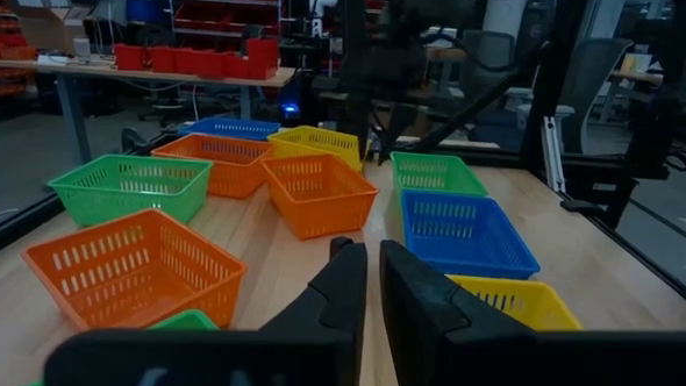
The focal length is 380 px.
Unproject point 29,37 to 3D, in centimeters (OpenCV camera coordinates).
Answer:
(-201.4, -99.9, 241.4)

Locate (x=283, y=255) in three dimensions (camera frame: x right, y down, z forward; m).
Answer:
(-0.068, 0.071, 0.427)

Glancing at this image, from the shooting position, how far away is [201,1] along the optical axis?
11.372 feet

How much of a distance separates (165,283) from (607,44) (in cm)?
190.6

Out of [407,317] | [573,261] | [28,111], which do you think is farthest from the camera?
[28,111]

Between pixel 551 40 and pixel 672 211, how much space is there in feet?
9.167

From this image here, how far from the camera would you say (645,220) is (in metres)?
2.488

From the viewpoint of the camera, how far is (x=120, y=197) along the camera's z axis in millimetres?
433

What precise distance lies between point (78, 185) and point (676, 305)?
697mm

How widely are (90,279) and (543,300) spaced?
1.291 ft

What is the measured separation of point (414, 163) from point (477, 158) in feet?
0.692

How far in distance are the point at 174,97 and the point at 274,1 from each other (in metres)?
1.331

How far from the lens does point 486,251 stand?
1.462 ft

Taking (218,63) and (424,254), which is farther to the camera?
(218,63)

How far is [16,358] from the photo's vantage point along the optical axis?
0.921ft

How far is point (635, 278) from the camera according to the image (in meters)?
0.429

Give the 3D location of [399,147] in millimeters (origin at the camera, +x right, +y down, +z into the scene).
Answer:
(113, -92, 753)

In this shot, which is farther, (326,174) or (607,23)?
(607,23)

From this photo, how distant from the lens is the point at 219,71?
6.661 ft

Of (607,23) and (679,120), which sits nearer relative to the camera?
(679,120)

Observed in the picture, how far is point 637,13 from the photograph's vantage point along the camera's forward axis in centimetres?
315.1

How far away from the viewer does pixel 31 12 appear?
2.365 metres

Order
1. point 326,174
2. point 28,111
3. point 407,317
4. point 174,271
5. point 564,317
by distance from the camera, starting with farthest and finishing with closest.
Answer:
point 28,111
point 326,174
point 174,271
point 564,317
point 407,317
